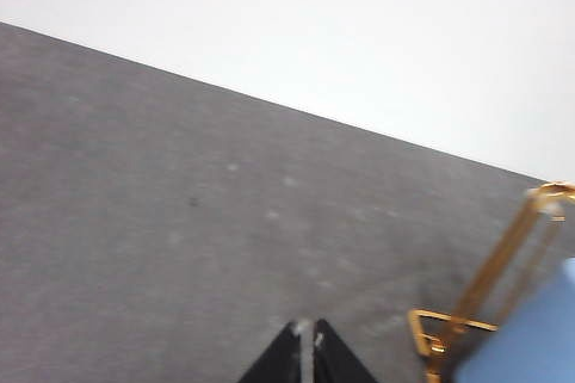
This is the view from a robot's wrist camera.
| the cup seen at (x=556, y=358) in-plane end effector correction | Right 14.0 centimetres, then down 11.7 centimetres. |
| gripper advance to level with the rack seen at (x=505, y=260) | 22.8 centimetres. |
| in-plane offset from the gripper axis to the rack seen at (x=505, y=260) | Right 13.3 centimetres, then down 9.1 centimetres. |
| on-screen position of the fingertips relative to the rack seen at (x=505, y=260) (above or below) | Below. |
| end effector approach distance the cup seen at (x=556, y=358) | 15.4 centimetres. |
